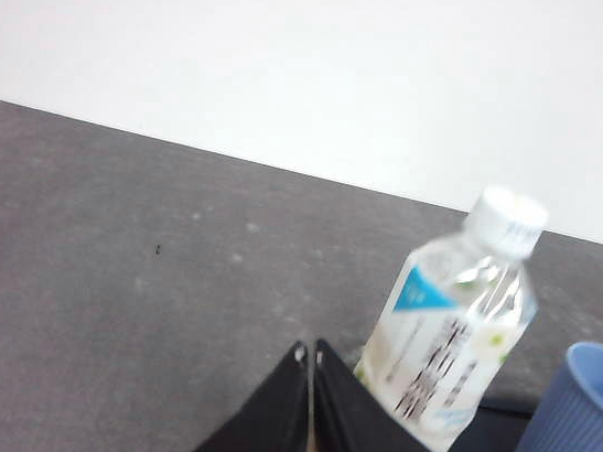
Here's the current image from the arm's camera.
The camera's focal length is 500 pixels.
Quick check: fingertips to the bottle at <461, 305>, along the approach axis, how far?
8.7 cm
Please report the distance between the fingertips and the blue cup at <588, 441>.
25.8 cm
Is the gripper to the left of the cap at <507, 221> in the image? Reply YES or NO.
YES
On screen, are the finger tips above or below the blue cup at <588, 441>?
above
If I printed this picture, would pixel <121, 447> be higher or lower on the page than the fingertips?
lower
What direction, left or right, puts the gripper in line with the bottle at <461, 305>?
right
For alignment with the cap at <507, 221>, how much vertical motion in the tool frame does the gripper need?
0.3 cm up
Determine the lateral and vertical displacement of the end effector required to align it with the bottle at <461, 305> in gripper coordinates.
6.4 cm right, then 3.3 cm down
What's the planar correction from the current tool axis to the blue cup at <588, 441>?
16.4 cm right, then 14.9 cm down
